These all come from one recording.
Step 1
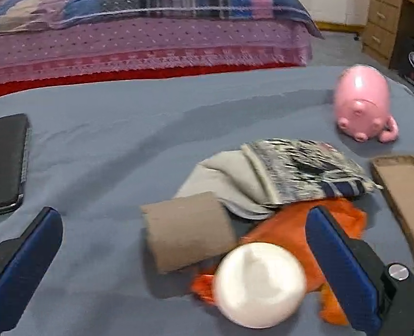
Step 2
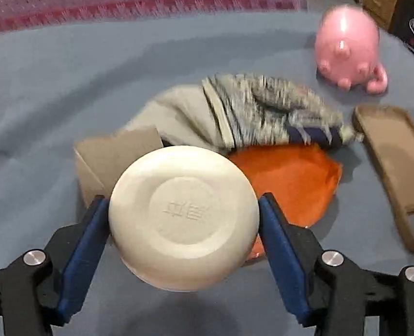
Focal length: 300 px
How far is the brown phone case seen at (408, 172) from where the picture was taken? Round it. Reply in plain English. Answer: Approximately 22 cm.
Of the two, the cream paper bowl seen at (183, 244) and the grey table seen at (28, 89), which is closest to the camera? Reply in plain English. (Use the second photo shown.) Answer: The cream paper bowl.
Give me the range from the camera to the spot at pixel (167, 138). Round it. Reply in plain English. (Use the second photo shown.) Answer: 21 cm from the camera.
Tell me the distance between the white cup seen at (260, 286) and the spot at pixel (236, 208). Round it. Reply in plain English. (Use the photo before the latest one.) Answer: That's roughly 7 cm.
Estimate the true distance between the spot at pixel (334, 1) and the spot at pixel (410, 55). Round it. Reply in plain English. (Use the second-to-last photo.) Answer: About 105 cm apart.
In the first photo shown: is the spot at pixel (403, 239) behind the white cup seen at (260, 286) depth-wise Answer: yes
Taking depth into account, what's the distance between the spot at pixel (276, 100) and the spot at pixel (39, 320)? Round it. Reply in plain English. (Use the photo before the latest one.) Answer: Approximately 35 cm.
